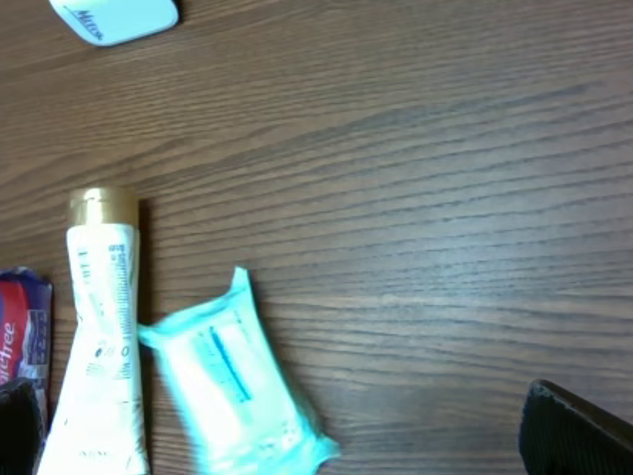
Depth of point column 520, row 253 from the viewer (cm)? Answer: 29.1 cm
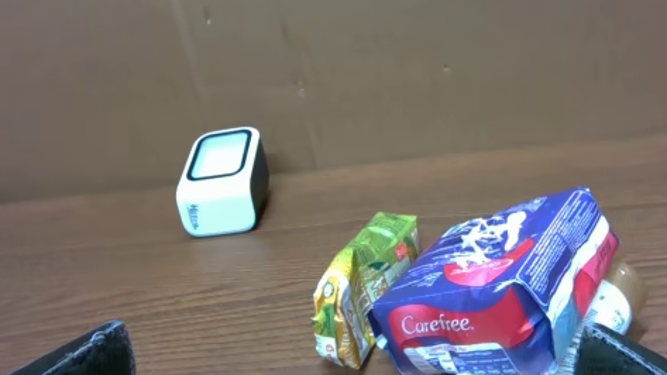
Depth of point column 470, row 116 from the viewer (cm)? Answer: 58.1 cm
